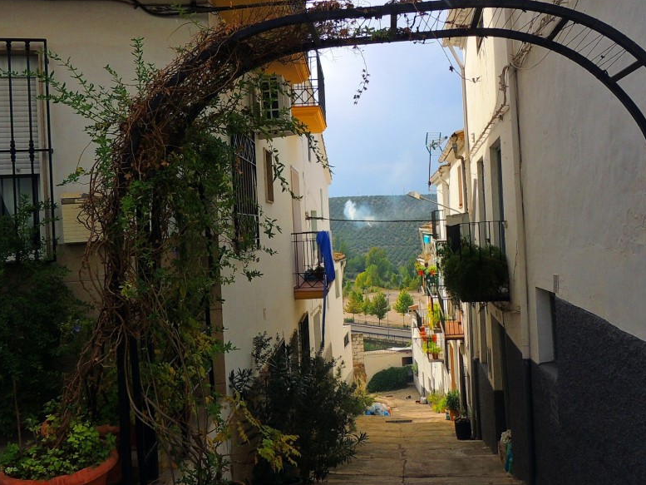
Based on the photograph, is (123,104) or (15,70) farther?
(15,70)

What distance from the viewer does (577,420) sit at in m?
5.55

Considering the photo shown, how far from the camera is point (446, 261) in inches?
359

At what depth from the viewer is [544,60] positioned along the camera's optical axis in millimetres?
6259

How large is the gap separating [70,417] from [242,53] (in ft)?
7.32

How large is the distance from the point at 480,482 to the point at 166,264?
211 inches

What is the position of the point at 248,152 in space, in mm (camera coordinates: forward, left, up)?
(7264, 833, 1003)

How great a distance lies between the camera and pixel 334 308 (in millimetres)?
18384

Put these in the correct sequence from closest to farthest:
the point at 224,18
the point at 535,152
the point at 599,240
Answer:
the point at 599,240
the point at 224,18
the point at 535,152

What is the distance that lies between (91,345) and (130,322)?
0.90ft

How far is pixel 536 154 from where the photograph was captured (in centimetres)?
685

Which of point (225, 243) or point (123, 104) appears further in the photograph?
point (225, 243)

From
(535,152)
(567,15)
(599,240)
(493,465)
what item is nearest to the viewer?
(567,15)

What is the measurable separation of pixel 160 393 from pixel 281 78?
5.53 metres

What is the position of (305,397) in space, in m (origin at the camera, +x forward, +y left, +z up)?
(6.13, 0.16, -1.44)

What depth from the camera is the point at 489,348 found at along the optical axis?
35.9 feet

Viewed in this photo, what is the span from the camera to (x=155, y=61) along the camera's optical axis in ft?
17.9

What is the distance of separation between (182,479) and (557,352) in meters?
4.02

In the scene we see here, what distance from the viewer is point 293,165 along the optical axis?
12.2m

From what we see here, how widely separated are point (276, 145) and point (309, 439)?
5.47 m

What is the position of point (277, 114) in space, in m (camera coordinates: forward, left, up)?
(7.62, 0.54, 1.50)

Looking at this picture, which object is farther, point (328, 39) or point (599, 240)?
point (599, 240)

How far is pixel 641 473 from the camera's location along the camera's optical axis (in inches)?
162
